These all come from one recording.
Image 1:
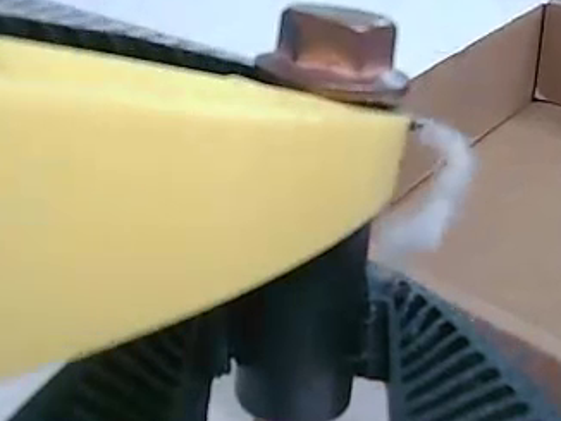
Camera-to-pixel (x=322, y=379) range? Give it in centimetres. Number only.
12.0

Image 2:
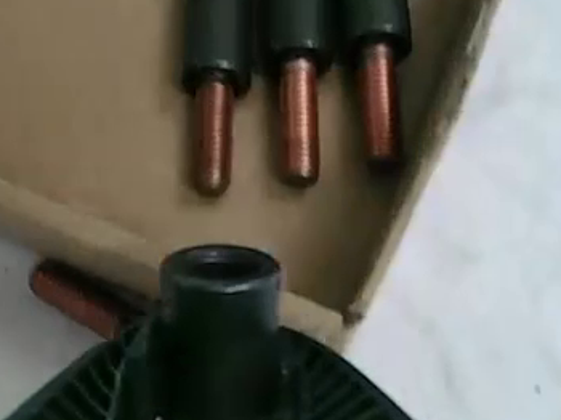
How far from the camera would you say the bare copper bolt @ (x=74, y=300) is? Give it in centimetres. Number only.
19.4

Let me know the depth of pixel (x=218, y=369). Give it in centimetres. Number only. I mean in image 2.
11.5

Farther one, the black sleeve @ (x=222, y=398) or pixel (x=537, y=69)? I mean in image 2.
pixel (x=537, y=69)

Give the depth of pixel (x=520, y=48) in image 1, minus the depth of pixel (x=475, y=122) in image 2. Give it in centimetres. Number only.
3.8

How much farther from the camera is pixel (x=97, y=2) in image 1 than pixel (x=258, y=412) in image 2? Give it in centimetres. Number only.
36.3

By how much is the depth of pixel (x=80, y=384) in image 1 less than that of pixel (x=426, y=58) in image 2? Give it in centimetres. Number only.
14.2

